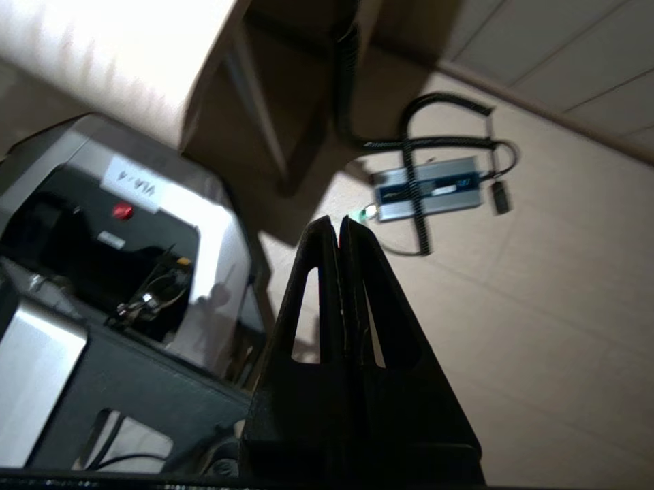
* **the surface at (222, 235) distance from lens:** 71.8 cm
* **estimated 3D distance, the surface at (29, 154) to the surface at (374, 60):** 69.2 cm
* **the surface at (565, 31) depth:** 70.2 cm
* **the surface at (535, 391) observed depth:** 102.2 cm
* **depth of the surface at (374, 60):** 94.9 cm
